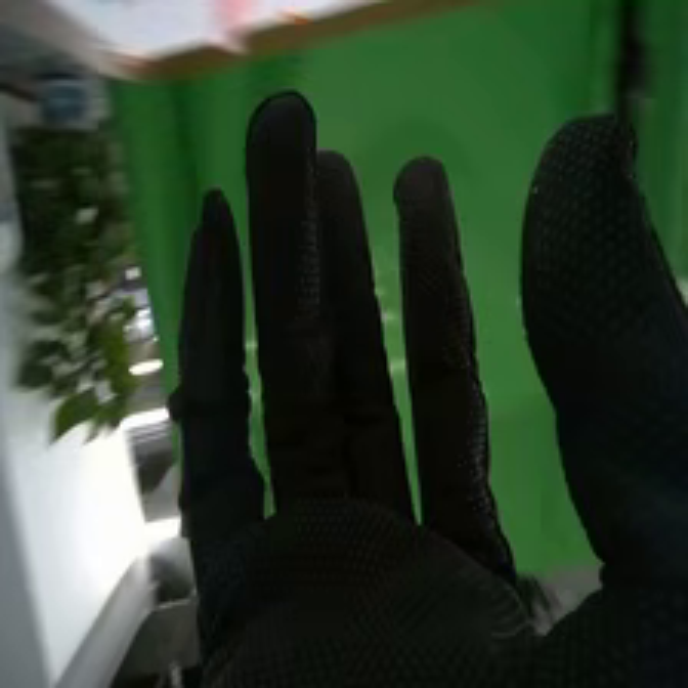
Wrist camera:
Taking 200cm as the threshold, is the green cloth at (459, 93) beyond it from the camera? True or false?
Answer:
False.
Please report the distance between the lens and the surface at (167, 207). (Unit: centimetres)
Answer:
Somewhere near 119.4cm.
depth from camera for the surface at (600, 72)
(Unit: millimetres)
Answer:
Somewhere near 1159mm.
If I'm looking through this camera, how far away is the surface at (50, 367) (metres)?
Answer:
That's 2.496m.
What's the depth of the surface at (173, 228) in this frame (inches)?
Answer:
Close to 47.6in.
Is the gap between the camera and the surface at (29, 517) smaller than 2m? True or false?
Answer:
False.
